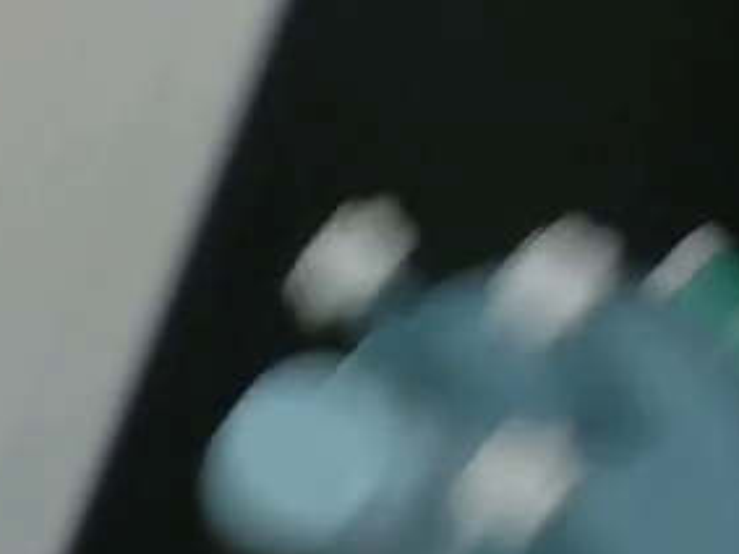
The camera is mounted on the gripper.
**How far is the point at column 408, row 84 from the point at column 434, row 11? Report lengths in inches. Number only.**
1.7

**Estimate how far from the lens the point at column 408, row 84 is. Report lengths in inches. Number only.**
31.5

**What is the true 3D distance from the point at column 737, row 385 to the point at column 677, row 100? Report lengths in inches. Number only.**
5.8

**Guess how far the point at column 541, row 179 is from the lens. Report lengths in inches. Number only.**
29.4

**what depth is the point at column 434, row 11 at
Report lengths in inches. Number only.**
32.1

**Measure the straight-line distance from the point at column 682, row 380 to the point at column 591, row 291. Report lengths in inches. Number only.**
2.4

